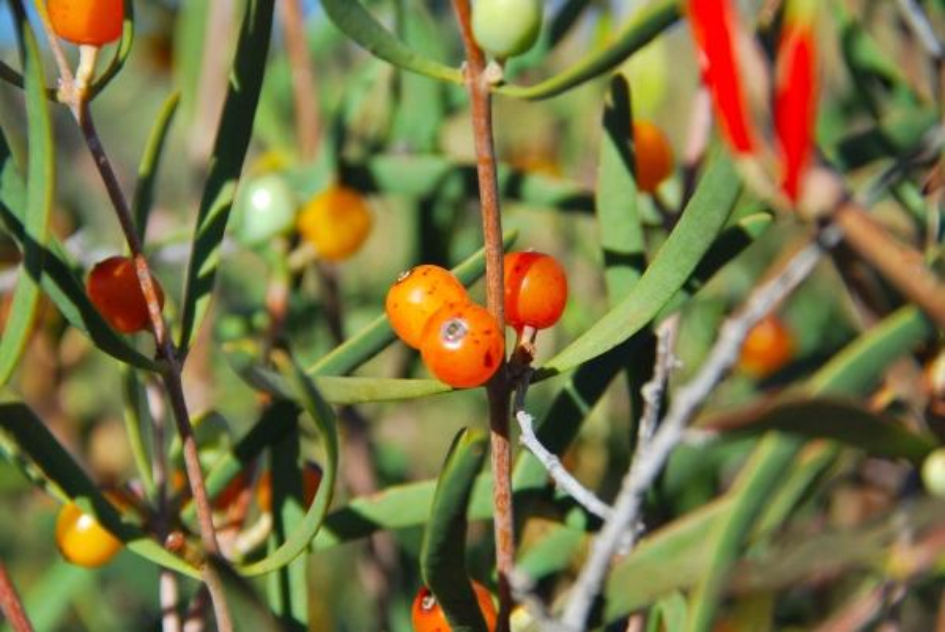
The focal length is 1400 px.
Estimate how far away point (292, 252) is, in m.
0.20
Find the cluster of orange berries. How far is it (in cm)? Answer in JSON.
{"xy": [471, 323], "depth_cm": 11.6}
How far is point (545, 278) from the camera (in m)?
0.13
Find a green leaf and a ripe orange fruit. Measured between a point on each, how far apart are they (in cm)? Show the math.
Green leaf: at (443, 167), depth ≈ 17.9 cm
Ripe orange fruit: at (421, 300), depth ≈ 12.3 cm
Gap across the image ≈ 1.8 cm
Depth gap = 17.9 − 12.3 = 5.6 cm
Total distance = √(gap across the image² + depth gap²) = √(1.8² + 5.6²) = 5.9 cm
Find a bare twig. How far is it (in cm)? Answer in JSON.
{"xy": [550, 457], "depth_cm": 12.1}
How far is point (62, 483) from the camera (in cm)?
13.8
